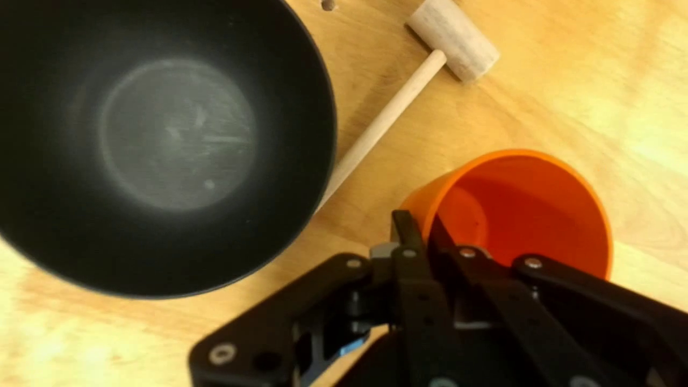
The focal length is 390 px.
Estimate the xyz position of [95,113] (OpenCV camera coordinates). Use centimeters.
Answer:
(-14.4, -4.7, 22.8)

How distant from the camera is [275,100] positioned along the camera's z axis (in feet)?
0.78

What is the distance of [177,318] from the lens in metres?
0.26

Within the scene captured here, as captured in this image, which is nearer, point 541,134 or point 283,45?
point 283,45

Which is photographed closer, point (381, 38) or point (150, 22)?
point (150, 22)

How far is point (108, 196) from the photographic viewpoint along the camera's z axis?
0.23m

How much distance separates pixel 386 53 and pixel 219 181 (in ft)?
0.48

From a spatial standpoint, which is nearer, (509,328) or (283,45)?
(509,328)

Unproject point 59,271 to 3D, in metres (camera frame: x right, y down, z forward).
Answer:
(-0.126, 0.034, 0.174)

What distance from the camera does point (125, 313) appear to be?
0.25m

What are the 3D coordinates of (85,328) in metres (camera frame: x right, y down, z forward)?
(-0.163, 0.084, 0.248)

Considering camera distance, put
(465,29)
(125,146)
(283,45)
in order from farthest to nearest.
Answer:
(465,29) > (125,146) > (283,45)

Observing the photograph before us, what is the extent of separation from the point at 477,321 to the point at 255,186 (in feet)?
0.58

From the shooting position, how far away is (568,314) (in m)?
0.11

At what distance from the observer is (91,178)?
226mm

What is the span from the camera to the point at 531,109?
31.0cm

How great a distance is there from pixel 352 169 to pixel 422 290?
6.76 inches

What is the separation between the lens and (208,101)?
251 millimetres

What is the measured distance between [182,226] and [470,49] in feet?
0.72

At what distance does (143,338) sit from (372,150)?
198 millimetres

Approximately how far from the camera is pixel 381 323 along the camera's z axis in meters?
0.13

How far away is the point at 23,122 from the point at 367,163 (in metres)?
0.20

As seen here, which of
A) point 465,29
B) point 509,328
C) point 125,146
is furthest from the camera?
point 465,29
